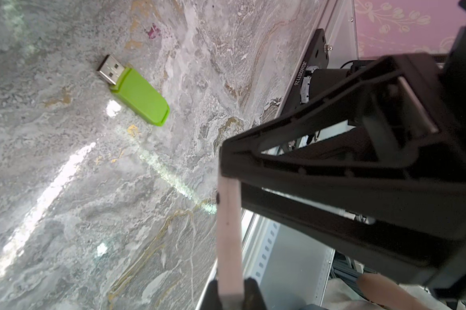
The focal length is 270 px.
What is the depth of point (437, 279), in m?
0.098
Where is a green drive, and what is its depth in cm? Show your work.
Position in the image: (136, 95)
Opposite edges: (102, 62), (166, 119)
Size in the image = √((166 - 102)² + (119 - 62)²) = 86 px
True size ≈ 5.4 cm
Distance from the camera = focal length · true size / size in the image = 270 · 5.4 / 86 = 17.0 cm
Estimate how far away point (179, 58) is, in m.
0.207
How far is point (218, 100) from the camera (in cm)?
25.3
